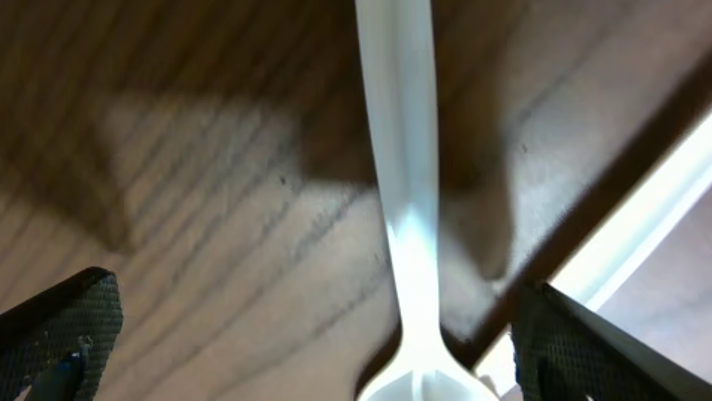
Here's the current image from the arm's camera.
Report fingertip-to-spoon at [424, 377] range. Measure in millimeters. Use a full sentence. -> The distance separating the spoon at [424, 377] from the fingertips is 37mm.
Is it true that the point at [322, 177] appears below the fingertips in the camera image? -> No.
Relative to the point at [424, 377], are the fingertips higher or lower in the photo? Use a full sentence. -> In the photo, the fingertips appear higher than the point at [424, 377].
